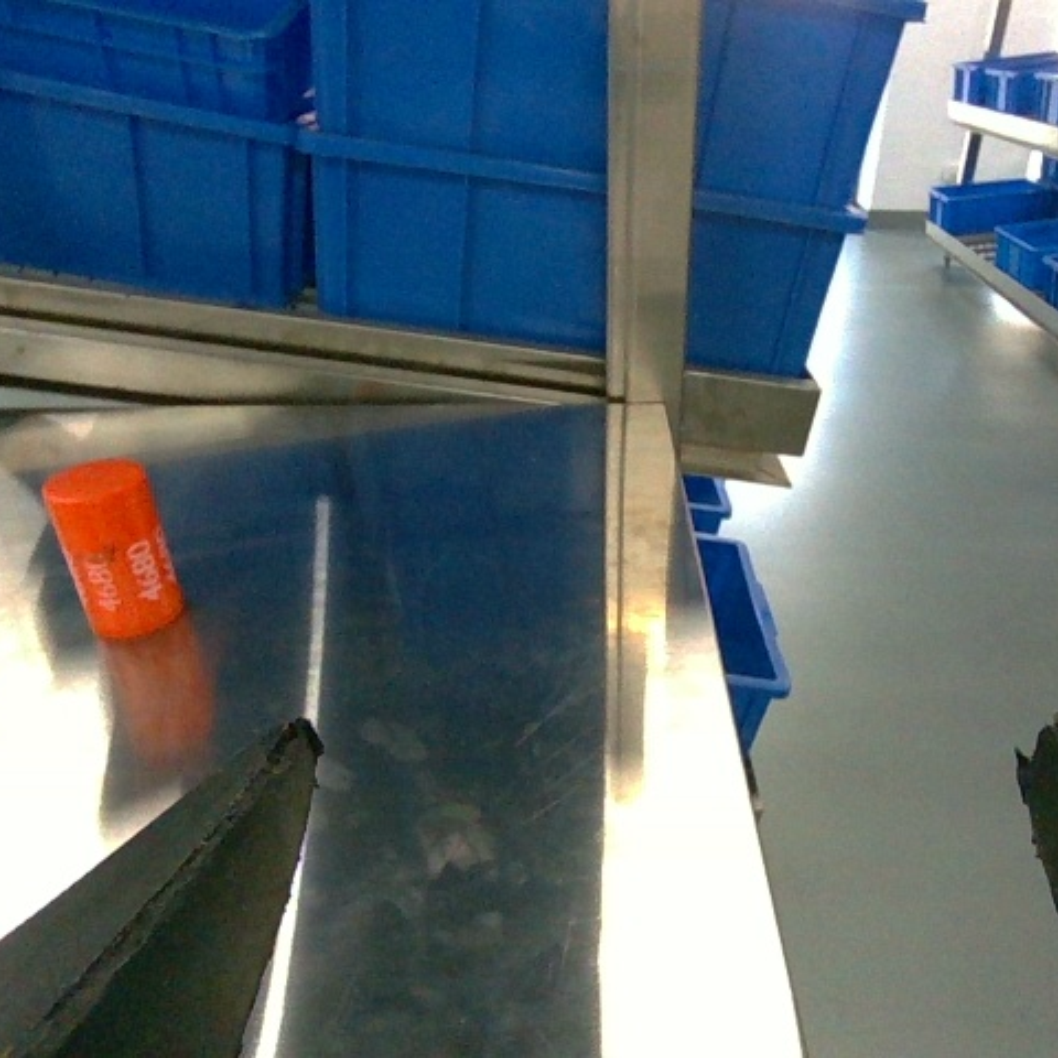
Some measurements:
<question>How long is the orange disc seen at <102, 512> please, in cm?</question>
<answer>9.1 cm</answer>
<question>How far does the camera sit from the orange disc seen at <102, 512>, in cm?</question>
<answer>42.9 cm</answer>
